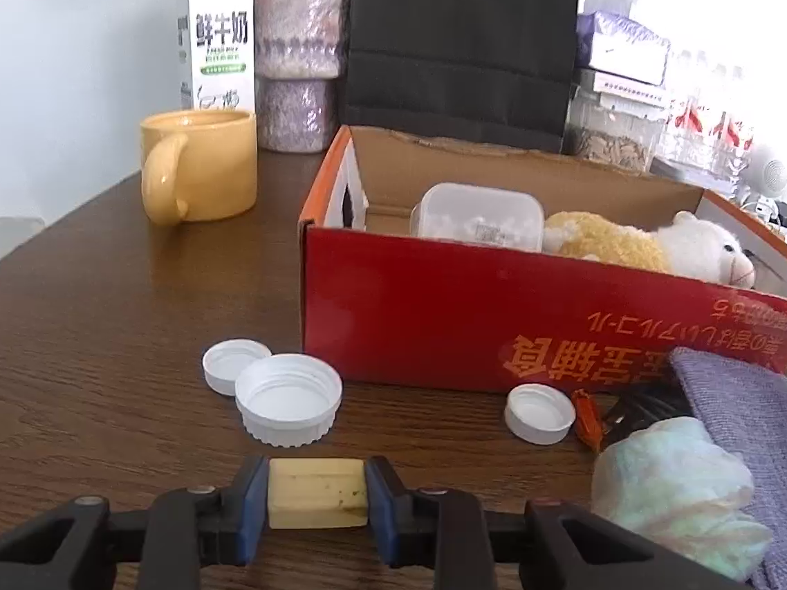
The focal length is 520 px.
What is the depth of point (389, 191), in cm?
39.3
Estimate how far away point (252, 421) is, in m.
0.19
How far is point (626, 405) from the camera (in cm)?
18.6
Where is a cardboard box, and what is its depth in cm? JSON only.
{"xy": [397, 308], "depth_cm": 19.7}
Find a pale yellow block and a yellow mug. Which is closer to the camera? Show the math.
Pale yellow block: at (308, 492), depth ≈ 13.5 cm
Yellow mug: at (197, 155), depth ≈ 35.2 cm
Compare the depths: 13.5 < 35.2
Closer to the camera: pale yellow block
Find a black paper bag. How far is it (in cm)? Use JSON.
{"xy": [462, 11], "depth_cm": 46.4}
